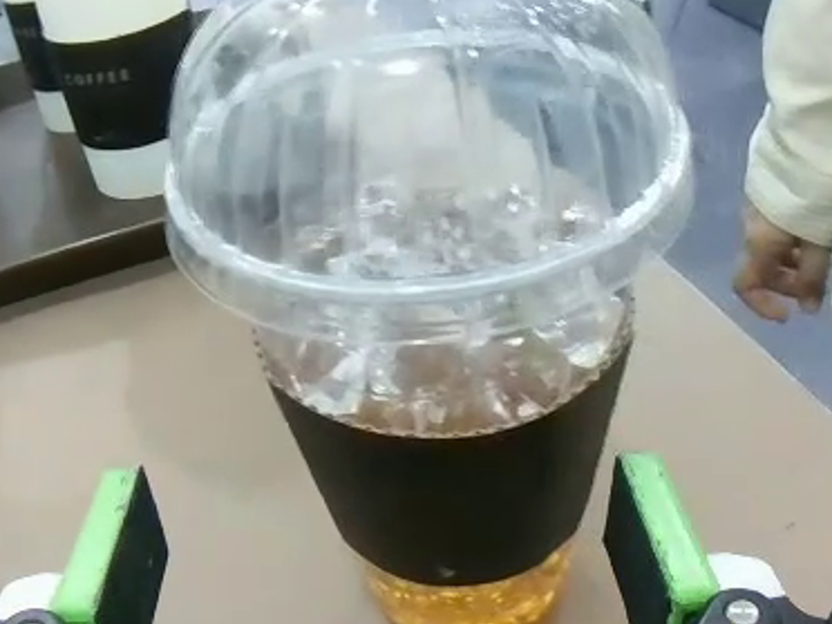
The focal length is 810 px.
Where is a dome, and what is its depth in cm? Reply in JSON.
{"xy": [430, 139], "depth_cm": 10.9}
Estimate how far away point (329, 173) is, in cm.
11.1
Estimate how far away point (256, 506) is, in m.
0.25
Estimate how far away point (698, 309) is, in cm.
32.2
